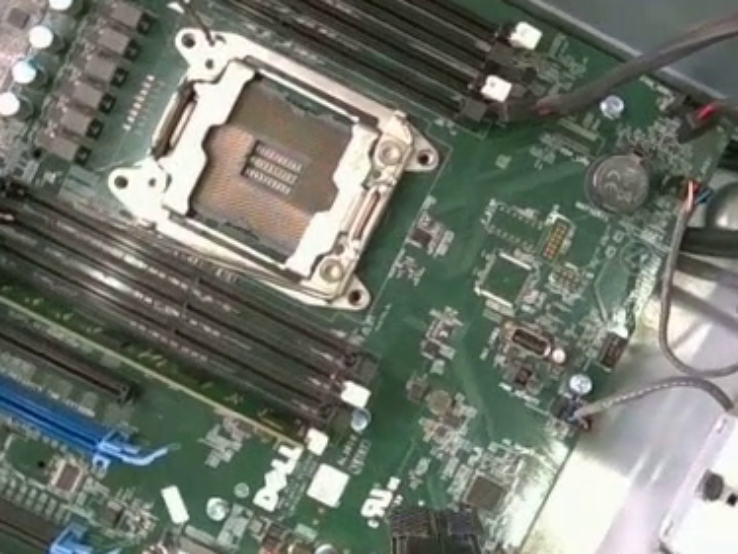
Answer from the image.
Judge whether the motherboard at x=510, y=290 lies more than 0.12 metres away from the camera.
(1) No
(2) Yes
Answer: 2
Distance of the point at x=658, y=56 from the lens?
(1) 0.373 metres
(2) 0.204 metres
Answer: 2
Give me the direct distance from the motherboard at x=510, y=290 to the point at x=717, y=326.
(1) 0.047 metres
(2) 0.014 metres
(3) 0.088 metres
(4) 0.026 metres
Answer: 3
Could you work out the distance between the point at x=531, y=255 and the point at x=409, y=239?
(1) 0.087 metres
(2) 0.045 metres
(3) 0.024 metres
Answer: 2
